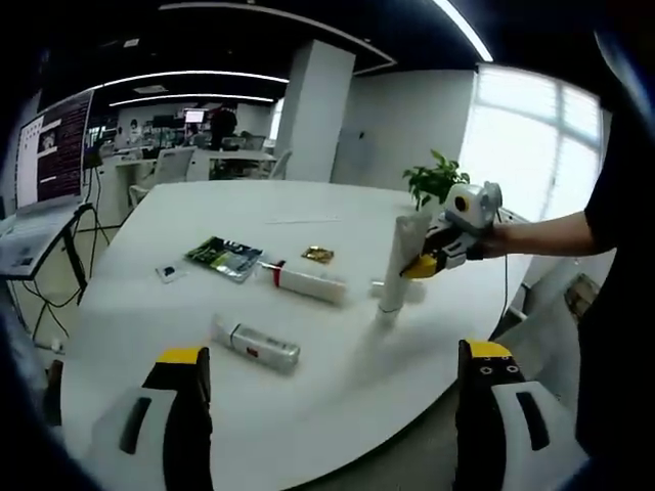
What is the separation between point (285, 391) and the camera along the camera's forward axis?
20.5cm

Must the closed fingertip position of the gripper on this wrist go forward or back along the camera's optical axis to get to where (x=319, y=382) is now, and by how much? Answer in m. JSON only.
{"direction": "forward", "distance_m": 0.101}

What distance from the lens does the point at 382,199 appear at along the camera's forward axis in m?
1.214

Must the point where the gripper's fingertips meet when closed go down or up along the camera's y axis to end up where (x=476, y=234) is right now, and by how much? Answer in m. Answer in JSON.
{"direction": "up", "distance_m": 0.066}

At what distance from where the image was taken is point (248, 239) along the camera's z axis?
0.505 meters

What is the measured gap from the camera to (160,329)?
219mm

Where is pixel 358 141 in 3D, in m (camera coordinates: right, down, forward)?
(0.474, -1.841, 3.539)

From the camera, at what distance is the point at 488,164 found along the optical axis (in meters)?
1.873

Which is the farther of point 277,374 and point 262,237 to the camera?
point 262,237

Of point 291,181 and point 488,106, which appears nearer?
point 291,181

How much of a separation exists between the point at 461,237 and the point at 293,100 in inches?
126.49

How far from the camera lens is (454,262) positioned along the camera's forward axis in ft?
0.874

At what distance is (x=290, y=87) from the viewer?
8.812ft

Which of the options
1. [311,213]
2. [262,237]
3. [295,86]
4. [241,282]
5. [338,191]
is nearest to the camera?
[241,282]

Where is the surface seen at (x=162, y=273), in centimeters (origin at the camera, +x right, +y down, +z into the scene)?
(-32.4, 5.4, 31.8)

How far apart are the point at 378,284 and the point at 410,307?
0.080 meters

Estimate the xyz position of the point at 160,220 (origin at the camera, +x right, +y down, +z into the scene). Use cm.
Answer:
(-51.4, -7.4, 49.7)

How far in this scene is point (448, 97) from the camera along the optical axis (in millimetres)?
2070

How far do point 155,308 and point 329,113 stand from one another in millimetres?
3246

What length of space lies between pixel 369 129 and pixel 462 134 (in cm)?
167.0

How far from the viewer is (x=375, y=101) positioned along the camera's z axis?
3127mm

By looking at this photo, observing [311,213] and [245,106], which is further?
[245,106]

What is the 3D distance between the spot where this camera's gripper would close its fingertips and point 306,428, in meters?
0.150

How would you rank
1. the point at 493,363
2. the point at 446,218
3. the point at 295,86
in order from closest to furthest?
the point at 493,363 → the point at 446,218 → the point at 295,86

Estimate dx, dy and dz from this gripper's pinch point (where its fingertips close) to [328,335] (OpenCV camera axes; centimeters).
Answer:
(-0.3, 8.0, 17.3)

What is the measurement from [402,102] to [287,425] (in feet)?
11.982

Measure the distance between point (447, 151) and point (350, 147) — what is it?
1.934 m
